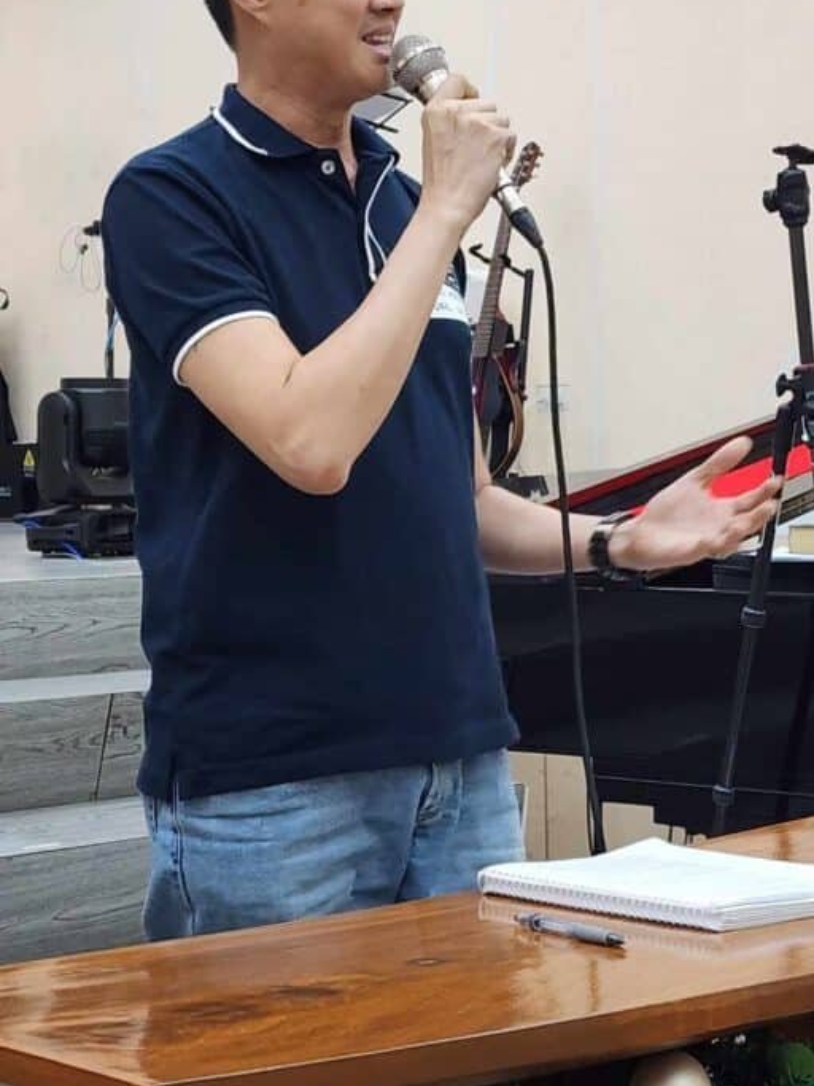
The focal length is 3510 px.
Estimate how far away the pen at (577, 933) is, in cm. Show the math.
Opposite edges: (515, 917), (625, 943)
True span across the line of sight ≈ 8.6 cm
Span in the image = √((625 − 515)² + (943 − 917)²) = 113 px
Distance from the camera = focal length × true span / span in the image = 3510 × 8.6 / 113 = 267.1 cm
